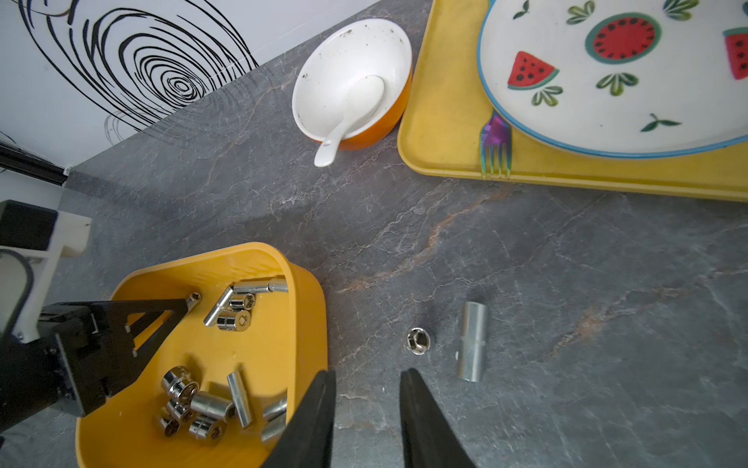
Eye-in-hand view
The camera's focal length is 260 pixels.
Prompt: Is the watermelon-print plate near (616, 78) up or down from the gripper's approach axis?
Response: up

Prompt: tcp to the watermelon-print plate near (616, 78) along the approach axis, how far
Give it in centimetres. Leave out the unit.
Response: 15.1

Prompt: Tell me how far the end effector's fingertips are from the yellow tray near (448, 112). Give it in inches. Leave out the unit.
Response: 8.9

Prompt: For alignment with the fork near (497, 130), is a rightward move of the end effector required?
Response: yes

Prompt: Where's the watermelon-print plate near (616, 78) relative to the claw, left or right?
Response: right

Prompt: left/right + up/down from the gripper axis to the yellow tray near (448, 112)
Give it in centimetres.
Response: right 7.4 / up 7.3

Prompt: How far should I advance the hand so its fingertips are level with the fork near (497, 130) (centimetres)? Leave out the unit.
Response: 16.9

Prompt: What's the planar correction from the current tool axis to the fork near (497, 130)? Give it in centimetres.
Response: right 10.7 / up 6.2

